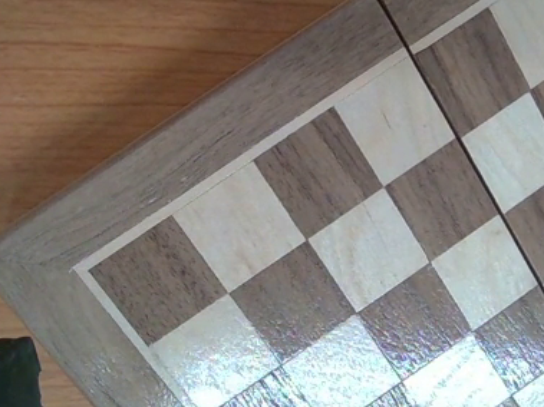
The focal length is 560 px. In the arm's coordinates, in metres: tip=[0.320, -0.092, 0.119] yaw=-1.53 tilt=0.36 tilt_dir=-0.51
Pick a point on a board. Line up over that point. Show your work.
Board: at (317, 297)
Where the gripper would land: (249, 250)
Error right in the image ≈ 0.022 m
Error up in the image ≈ -0.017 m
Image right, in the arm's axes = (cos(yaw), sin(yaw)) = (cos(-1.53), sin(-1.53)) = (0.041, -0.999)
Image up, in the arm's axes = (-sin(yaw), cos(yaw)) = (0.999, 0.041)
Move = error right × image right + error up × image up = 0.022 × (0.041, -0.999) + (-0.017) × (0.999, 0.041) = (-0.016, -0.023) m
Goal = tip + move = (0.320, -0.092) + (-0.016, -0.023) = (0.304, -0.115) m
Length of the move = √((-0.016)² + (-0.023)²) = 0.028 m
Lined up before the move (within 0.02 m)? 0.028 ≥ 0.02, so no
